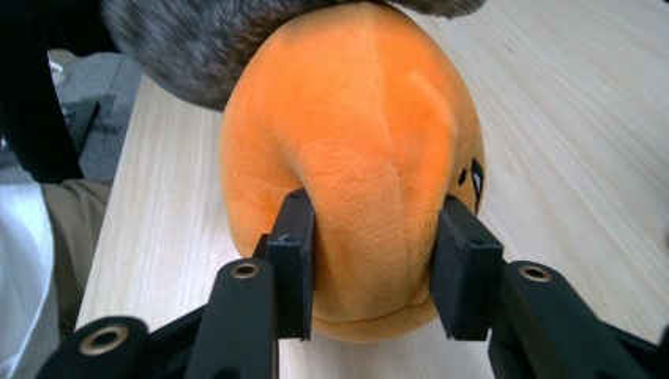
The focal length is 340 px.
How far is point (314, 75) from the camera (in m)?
0.11
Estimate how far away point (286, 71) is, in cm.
11.1
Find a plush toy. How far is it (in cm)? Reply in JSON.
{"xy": [352, 120], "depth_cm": 8.4}
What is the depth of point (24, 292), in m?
0.24
